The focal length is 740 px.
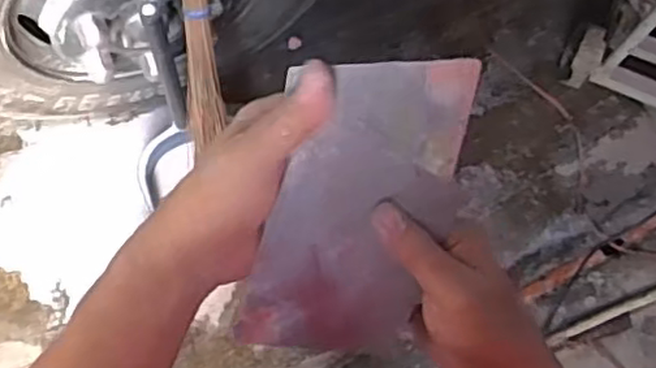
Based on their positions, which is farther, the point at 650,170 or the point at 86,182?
the point at 650,170

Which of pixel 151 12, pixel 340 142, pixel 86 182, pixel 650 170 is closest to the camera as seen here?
pixel 340 142

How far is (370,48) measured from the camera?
1831 millimetres

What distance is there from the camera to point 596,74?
5.772 feet

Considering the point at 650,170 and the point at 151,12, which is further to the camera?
the point at 650,170

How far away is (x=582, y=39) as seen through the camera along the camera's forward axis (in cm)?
179.4

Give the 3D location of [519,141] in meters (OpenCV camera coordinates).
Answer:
(0.479, -0.108, 1.862)

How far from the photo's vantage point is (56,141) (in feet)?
5.44

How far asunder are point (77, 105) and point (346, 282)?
1246mm

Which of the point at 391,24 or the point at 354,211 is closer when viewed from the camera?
the point at 354,211

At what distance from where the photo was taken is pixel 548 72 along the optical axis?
1854 millimetres

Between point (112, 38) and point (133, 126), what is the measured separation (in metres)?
0.40

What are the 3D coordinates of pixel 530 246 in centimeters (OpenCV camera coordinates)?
(45.8, 14.1, 169.2)

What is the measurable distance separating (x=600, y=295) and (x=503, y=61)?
604 mm

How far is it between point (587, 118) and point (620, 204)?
236mm

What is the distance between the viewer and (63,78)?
142.9cm

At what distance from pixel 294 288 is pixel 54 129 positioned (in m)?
1.40

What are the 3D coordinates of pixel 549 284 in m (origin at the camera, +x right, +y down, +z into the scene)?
(0.495, 0.224, 1.673)

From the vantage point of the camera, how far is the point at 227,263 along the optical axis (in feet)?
1.31

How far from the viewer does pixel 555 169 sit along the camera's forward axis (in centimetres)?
179.5

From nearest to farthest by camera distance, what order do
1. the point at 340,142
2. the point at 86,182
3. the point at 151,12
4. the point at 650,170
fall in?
1. the point at 340,142
2. the point at 151,12
3. the point at 86,182
4. the point at 650,170

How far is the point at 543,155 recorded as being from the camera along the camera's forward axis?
1.82 meters

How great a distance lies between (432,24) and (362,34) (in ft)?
0.63
